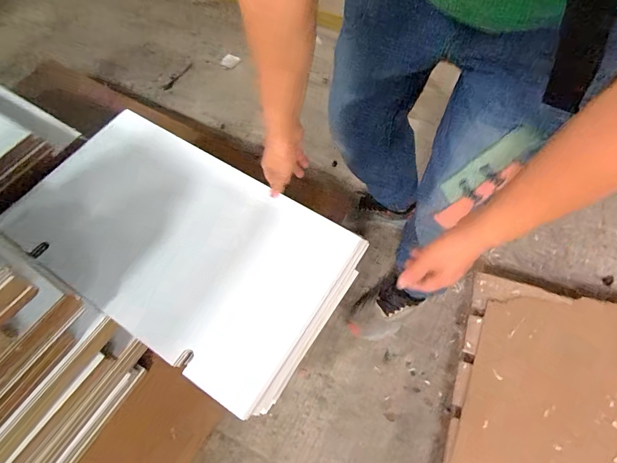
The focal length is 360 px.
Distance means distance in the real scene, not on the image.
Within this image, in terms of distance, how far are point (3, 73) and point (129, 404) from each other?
1.102 metres

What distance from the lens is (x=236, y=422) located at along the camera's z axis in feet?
2.668

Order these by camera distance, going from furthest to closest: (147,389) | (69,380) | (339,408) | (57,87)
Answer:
(57,87), (339,408), (147,389), (69,380)

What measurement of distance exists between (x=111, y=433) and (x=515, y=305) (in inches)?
35.39

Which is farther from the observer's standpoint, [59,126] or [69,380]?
[59,126]

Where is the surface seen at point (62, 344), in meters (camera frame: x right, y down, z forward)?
(-0.353, 0.163, 0.533)

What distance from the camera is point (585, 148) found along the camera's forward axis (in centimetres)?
27.3

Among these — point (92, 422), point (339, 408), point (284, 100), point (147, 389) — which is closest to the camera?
point (284, 100)

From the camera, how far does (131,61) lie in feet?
4.711

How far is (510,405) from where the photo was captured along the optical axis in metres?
0.710

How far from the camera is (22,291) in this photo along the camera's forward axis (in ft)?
1.268

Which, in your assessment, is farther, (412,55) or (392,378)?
(392,378)

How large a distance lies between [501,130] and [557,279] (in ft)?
2.397

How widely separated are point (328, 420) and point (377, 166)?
0.594 m

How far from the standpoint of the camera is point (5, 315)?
386 millimetres

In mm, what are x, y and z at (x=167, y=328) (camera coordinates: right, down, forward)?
(-220, 152, 573)

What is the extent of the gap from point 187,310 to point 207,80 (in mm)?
1250

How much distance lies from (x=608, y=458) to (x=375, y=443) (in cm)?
45.4

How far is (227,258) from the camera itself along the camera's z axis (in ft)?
2.230

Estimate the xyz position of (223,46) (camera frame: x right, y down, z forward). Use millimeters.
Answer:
(-372, -824, 1609)

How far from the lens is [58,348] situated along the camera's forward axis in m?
0.531

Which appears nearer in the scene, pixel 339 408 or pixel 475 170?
pixel 475 170

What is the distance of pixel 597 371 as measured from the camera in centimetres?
73.5
